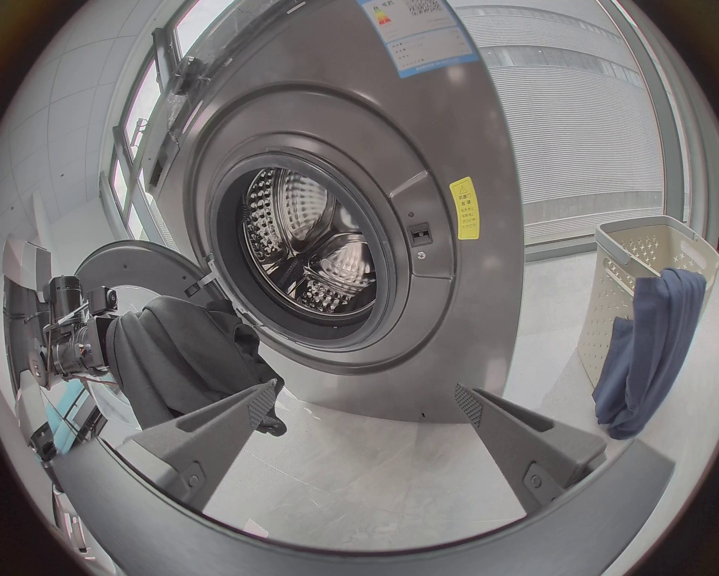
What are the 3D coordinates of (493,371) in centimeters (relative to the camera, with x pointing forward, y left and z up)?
(24.3, -19.9, -12.6)

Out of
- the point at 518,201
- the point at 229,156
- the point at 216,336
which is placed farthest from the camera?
the point at 229,156

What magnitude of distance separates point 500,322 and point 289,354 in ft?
1.320

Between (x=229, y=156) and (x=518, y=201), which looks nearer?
(x=518, y=201)

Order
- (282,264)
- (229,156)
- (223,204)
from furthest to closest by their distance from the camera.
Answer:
(282,264)
(223,204)
(229,156)

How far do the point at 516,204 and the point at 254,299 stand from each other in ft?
1.391

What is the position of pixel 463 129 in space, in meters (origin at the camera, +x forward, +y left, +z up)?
(0.113, -0.080, 0.122)

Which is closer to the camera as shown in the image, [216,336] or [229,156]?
[216,336]

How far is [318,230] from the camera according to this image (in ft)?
1.779

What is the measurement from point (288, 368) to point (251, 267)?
0.265m

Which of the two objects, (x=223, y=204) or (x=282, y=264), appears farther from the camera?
(x=282, y=264)

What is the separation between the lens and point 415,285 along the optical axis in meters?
0.216

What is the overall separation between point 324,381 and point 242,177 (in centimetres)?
43.5

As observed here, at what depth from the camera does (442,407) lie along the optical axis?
1.123 feet

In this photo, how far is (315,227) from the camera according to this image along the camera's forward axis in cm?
54.6

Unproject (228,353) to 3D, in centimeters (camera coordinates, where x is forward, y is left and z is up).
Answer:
(16.2, 12.8, -6.4)

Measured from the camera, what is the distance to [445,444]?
348 mm

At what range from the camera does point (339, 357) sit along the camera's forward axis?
35.9 cm

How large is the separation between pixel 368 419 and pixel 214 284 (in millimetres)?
508

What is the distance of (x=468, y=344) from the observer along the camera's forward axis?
228mm

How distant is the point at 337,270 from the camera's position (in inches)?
23.88

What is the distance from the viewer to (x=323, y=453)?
41.7 centimetres

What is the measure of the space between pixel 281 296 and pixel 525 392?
0.639 metres
